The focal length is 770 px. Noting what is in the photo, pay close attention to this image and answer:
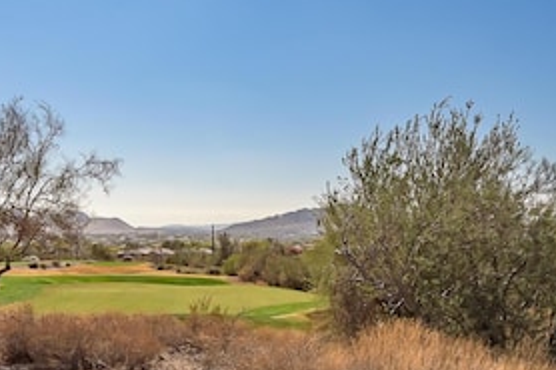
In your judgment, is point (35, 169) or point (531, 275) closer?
point (531, 275)

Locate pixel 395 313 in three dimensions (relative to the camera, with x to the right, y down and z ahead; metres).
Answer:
(2.25, 2.48, 14.98)

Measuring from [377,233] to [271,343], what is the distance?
9.95 feet

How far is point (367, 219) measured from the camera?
1545cm

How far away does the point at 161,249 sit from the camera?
55.2m

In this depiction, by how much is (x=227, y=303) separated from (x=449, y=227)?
12.4m

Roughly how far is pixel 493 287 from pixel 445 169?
2643mm

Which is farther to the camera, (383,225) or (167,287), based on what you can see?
(167,287)

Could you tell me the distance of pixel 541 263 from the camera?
1382 cm

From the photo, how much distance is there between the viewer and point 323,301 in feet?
58.8

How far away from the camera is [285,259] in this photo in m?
34.1

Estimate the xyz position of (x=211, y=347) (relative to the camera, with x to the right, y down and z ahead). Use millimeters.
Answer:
(-1316, 3177, 14967)

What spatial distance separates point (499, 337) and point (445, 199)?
8.82 ft

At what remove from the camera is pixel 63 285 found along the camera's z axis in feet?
99.0

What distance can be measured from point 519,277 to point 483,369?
3353 mm

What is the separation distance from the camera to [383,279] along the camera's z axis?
49.8 ft

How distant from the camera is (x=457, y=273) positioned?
561 inches

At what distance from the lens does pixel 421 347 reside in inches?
469

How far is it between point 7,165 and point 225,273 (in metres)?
23.4

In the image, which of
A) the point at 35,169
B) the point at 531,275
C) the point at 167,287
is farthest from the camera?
the point at 167,287

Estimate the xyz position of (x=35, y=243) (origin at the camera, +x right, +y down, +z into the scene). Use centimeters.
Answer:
(-531, 128, 1663)

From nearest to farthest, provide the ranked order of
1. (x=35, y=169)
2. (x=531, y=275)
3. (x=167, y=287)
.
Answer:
(x=531, y=275), (x=35, y=169), (x=167, y=287)

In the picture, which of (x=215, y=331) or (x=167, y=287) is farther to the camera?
(x=167, y=287)
